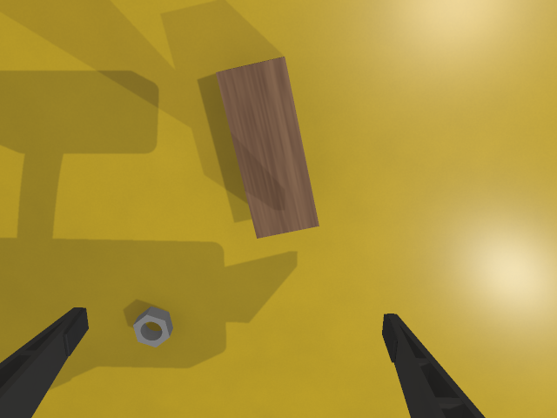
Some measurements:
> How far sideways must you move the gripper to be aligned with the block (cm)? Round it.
Right by 1 centimetre
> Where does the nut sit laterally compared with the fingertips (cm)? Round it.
Left by 5 centimetres
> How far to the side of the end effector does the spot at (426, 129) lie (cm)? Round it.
Right by 8 centimetres
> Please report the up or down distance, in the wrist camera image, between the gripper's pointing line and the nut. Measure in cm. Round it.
Down by 5 centimetres
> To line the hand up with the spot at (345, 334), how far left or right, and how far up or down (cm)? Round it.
Right by 5 centimetres, down by 6 centimetres
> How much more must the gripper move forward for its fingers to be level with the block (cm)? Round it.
5 centimetres
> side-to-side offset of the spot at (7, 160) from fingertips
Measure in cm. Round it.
Left by 11 centimetres
